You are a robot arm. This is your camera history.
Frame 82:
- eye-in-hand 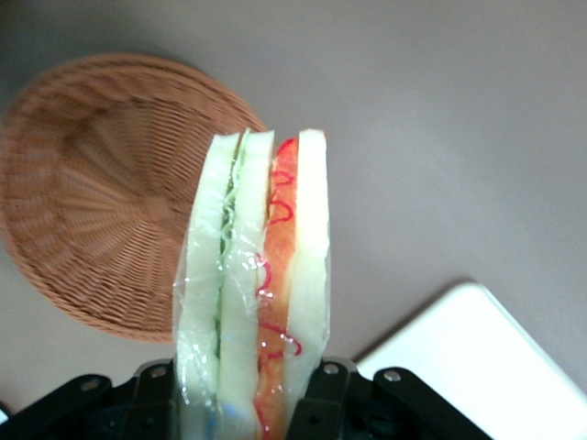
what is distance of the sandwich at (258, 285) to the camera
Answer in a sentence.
The sandwich at (258, 285) sits about 10.6 centimetres away.
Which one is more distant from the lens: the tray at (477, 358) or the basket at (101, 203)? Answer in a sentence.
That's the tray.
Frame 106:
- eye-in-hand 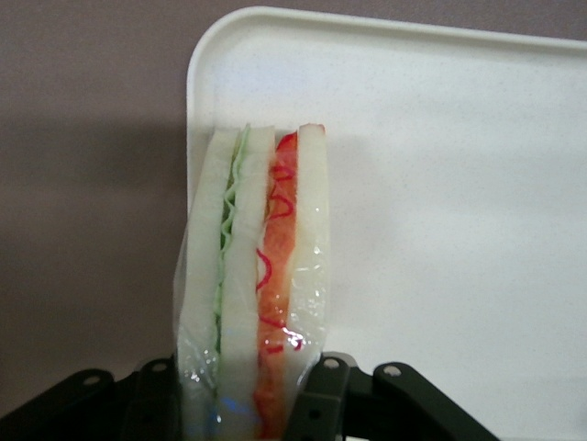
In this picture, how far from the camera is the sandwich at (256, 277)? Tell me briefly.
Roughly 10.5 centimetres.
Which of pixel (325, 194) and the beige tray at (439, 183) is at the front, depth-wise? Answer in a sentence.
I'd say pixel (325, 194).
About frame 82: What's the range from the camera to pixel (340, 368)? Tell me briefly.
Roughly 11.7 centimetres from the viewpoint.
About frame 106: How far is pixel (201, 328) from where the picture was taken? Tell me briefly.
Looks like 10.2 centimetres.
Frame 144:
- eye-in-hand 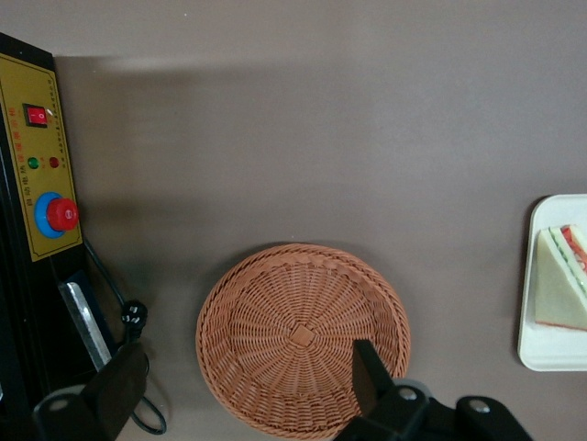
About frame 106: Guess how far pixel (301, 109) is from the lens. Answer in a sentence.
It's about 17.9 centimetres away.
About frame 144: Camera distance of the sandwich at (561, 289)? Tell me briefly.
Roughly 46.5 centimetres from the viewpoint.
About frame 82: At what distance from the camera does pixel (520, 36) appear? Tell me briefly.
Roughly 35.1 centimetres from the viewpoint.
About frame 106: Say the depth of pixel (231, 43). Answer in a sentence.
The depth is 16.8 centimetres.
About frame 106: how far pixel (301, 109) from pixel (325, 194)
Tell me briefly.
roughly 7.8 centimetres
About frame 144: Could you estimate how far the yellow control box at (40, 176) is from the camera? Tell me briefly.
Depth: 42.7 centimetres.
